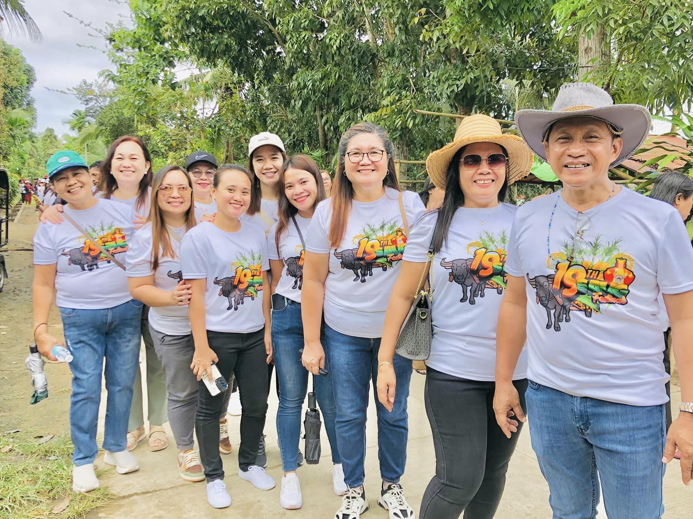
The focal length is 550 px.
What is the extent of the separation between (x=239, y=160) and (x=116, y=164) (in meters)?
12.2

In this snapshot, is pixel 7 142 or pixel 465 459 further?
pixel 7 142

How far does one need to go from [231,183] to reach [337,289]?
0.84 metres

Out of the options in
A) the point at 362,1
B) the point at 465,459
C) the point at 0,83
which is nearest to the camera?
the point at 465,459

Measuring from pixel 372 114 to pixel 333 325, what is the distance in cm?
608

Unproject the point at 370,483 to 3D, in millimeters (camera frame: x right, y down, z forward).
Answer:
(142, 1328, 3240)

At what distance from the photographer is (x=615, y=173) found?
5.74 m

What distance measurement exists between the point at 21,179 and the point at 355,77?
29.9m

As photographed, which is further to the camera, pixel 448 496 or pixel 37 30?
pixel 37 30

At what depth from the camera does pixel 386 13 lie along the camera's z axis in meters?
8.39

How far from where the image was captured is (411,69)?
8.93 meters

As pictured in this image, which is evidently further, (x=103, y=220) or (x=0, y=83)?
(x=0, y=83)

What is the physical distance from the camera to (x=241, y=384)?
10.2 feet

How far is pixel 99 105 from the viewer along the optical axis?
103 ft

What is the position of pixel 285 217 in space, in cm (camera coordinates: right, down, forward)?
(-36, -25, 325)

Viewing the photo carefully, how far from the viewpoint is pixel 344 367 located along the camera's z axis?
2.71m

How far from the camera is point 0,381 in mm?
5289

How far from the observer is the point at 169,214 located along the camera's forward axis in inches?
133

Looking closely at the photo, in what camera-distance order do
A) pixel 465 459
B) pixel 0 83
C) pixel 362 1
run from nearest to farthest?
pixel 465 459
pixel 362 1
pixel 0 83

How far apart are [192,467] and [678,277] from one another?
2.82 meters

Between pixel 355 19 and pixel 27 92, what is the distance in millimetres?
44757

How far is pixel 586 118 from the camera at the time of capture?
170 centimetres

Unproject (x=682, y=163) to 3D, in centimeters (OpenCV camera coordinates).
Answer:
(324, -93, 533)
